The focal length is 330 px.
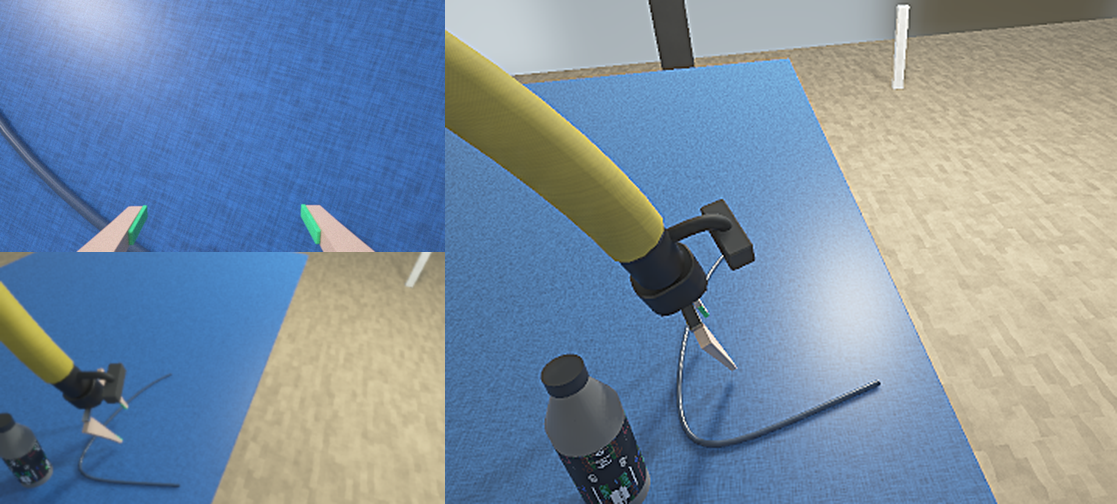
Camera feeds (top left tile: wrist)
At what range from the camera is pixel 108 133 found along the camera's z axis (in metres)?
0.193

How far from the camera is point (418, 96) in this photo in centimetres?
15.4

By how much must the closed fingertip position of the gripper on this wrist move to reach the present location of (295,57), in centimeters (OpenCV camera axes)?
(3.8, -7.5, 2.2)

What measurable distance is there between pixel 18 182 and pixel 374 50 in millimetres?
220

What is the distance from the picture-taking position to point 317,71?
0.167 metres

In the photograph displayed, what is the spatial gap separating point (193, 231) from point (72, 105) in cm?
10.7

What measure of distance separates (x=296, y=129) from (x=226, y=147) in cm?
3.8

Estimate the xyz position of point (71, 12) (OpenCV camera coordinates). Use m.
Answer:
(-0.098, -0.074, 0.211)

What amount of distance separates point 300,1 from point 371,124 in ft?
0.248

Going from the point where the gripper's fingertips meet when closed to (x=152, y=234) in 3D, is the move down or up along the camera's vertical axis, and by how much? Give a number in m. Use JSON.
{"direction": "down", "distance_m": 0.021}

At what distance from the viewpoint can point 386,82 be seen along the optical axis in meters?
0.159

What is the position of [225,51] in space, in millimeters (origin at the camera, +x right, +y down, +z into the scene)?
(2, -41, 181)

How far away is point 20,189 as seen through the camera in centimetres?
20.2

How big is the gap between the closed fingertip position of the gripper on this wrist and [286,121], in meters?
0.056

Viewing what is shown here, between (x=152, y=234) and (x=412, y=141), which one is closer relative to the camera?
(x=412, y=141)

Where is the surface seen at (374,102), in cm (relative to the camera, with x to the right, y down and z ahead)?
(7.4, -1.1, 15.9)

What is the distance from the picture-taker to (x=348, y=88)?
16.3cm

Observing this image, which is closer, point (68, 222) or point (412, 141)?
point (412, 141)

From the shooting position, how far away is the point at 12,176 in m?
0.205

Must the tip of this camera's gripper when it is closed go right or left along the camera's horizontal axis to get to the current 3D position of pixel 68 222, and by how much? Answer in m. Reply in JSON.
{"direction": "left", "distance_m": 0.091}

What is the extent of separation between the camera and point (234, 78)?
0.178m

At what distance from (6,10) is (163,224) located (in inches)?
7.22

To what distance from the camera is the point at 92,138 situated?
195 mm

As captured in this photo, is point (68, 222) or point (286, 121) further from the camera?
point (68, 222)

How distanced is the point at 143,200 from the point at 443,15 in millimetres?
179
